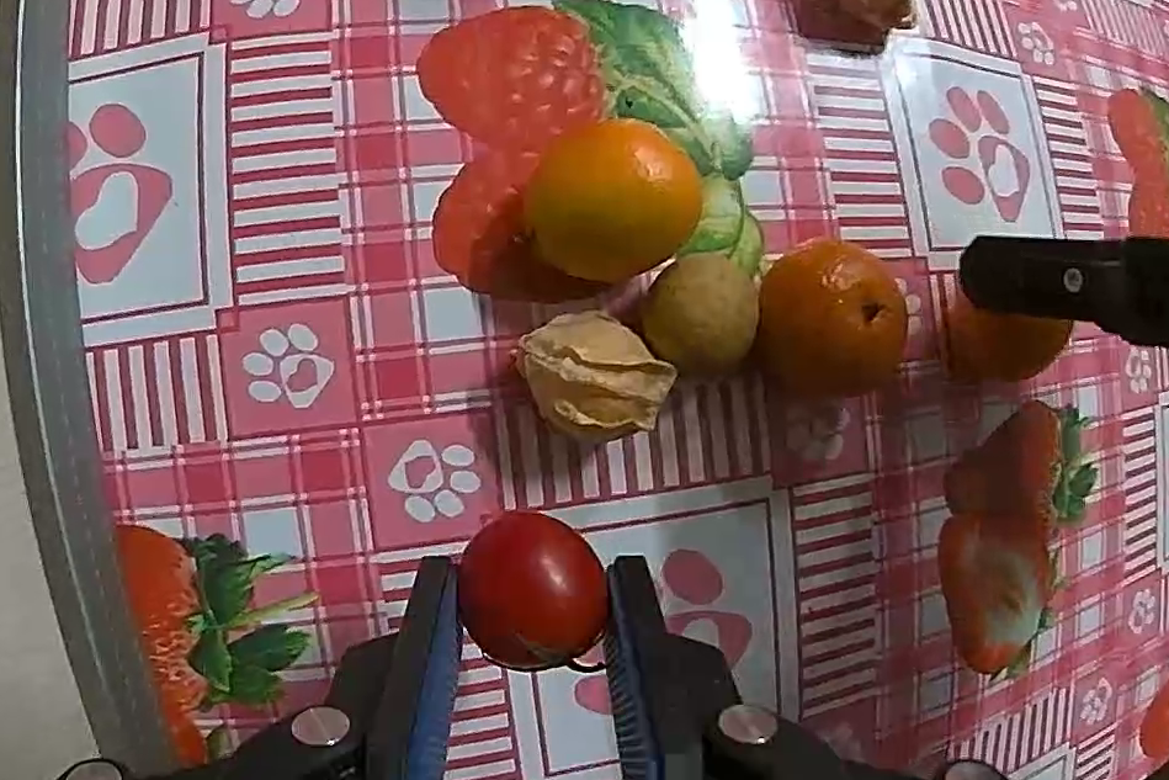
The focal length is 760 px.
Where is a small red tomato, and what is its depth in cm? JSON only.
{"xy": [530, 577], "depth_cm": 11.3}
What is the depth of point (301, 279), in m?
0.16
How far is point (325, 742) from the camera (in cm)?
7.3
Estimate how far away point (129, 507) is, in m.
0.15
